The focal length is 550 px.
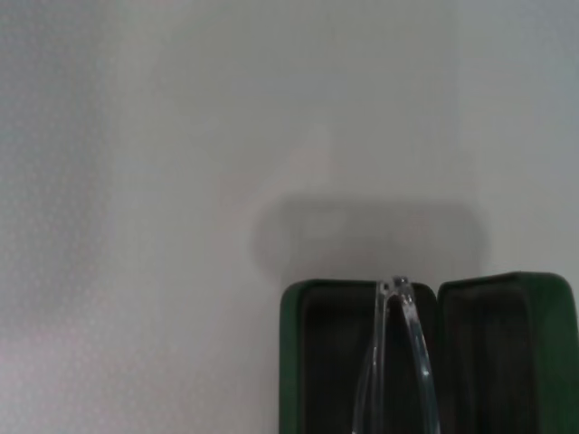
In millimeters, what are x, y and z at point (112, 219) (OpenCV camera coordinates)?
(-67, 0, 202)

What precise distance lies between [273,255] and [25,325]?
90mm

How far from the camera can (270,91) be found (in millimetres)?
233

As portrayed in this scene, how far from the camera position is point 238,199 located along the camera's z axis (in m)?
0.219

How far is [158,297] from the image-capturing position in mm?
201

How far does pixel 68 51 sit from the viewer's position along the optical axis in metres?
0.209

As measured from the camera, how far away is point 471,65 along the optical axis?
0.268 metres

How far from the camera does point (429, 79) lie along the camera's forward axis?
0.851 ft

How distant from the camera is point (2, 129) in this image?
0.195 m

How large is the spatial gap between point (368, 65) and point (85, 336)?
164 millimetres

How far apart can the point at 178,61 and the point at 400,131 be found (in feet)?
0.333

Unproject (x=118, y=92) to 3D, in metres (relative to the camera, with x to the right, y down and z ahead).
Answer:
(-0.068, -0.048, 0.212)

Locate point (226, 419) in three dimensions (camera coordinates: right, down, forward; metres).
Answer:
(-0.025, 0.072, 0.199)

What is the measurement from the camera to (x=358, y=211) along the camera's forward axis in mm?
236

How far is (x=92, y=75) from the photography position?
21.0cm

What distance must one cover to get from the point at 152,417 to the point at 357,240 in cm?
10.5

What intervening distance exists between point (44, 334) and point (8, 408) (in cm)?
2.5

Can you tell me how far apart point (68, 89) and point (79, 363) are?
0.328ft
